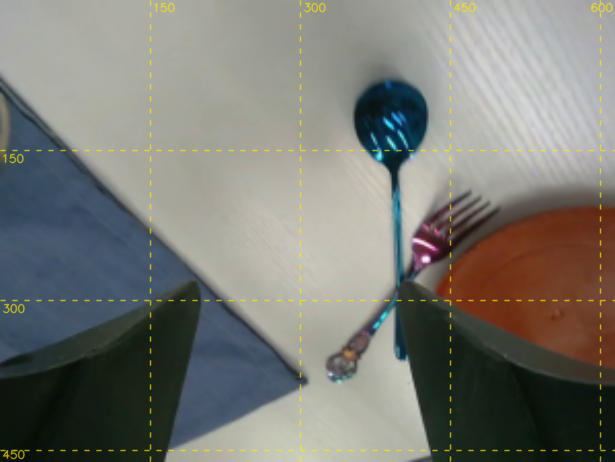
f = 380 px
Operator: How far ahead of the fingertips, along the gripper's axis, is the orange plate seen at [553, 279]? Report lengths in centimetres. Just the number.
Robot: 5.0
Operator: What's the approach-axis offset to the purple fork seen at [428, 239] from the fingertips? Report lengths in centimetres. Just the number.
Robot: 7.2
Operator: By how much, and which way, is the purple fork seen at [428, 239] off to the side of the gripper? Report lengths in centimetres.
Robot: right 8.1
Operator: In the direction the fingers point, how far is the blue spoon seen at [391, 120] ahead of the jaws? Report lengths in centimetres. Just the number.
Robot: 8.8
